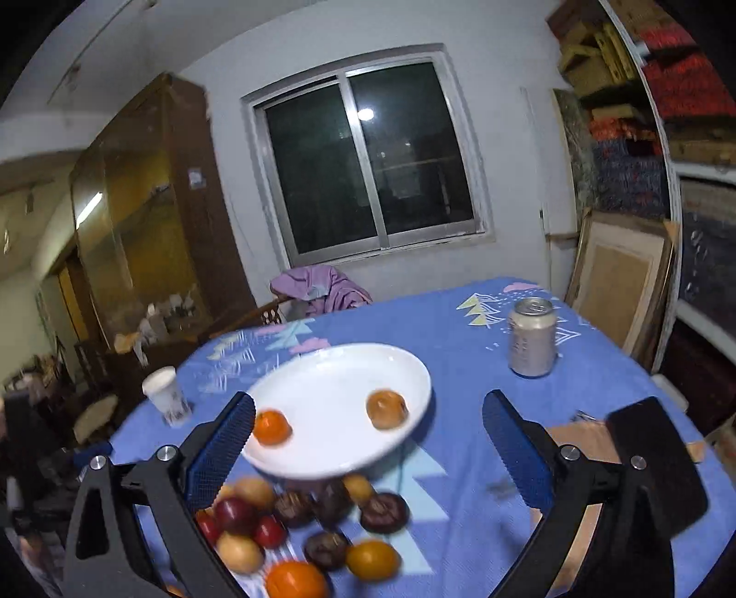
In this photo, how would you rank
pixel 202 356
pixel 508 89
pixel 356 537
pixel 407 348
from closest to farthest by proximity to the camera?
pixel 356 537 → pixel 407 348 → pixel 202 356 → pixel 508 89

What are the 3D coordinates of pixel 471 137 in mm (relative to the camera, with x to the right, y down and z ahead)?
(522, -910, 1188)

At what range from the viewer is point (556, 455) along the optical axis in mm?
60

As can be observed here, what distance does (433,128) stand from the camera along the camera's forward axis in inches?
49.69

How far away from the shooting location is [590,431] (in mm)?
204

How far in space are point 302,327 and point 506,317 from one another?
44.7 cm

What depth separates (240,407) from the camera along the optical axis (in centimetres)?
9.3

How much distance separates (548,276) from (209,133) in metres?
2.10

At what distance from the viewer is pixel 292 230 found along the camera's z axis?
5.229 ft

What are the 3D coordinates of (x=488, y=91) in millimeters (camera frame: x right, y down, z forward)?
(608, -1137, 1022)

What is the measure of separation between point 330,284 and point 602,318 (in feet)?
4.10

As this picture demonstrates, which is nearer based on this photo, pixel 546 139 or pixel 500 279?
pixel 500 279

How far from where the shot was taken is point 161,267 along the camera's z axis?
1.22 m

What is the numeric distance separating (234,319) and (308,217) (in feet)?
2.34

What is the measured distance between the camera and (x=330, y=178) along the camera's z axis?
145.0 centimetres

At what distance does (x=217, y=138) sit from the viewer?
123.3 cm

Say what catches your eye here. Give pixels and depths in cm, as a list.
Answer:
- can [531,338]: 29.9 cm
- plate [341,368]: 44.0 cm

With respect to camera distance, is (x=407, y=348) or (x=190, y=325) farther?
(x=190, y=325)
